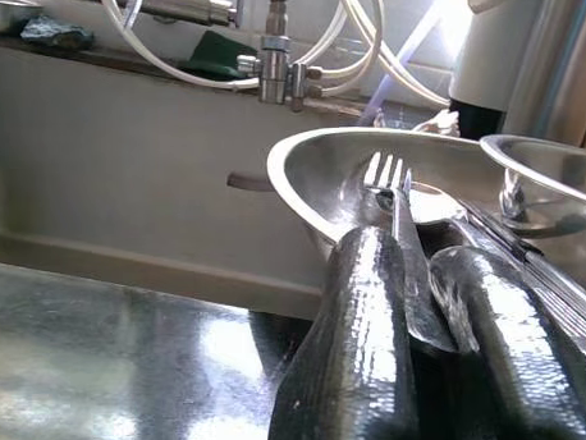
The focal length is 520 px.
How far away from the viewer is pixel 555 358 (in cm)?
5.8

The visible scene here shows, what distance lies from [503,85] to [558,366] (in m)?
0.423

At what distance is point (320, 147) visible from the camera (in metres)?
0.234

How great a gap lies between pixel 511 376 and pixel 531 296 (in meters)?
0.017

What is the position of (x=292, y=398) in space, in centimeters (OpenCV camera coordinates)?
(0.0, 2.1, 6.0)

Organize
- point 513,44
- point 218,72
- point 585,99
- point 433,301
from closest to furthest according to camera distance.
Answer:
1. point 433,301
2. point 585,99
3. point 513,44
4. point 218,72

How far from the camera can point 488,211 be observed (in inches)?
9.50

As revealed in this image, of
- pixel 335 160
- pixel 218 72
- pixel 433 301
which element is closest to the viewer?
pixel 433 301

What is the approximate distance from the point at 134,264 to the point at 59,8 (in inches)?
11.23

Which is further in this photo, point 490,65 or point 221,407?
point 490,65

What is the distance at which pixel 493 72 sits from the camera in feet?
1.416

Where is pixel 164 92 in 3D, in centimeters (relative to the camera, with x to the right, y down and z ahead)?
(-13.0, -13.0, 54.8)

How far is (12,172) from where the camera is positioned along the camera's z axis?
0.607 metres

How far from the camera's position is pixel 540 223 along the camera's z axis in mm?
180

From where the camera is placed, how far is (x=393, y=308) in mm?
67

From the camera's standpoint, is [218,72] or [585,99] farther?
[218,72]

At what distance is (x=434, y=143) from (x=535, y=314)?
0.710 ft

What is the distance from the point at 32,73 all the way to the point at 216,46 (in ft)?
0.617

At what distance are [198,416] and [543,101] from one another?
33.1 centimetres

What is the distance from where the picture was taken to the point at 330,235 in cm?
14.1

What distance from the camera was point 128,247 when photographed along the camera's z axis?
0.622m

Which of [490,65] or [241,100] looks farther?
[241,100]

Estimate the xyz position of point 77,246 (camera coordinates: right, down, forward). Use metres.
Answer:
(-0.252, 0.031, 0.633)
